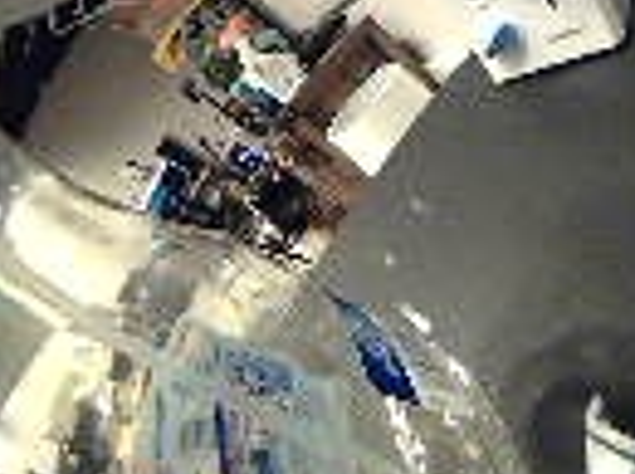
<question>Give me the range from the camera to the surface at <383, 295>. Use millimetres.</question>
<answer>355 mm</answer>
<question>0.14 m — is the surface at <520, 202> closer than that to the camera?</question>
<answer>no</answer>
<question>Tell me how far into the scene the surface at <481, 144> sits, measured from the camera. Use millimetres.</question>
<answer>342 mm</answer>
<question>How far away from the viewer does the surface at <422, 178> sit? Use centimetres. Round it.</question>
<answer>40 cm</answer>
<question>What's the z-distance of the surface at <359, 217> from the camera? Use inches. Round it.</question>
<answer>19 in</answer>
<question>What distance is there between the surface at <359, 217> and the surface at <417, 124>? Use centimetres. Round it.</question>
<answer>15 cm</answer>
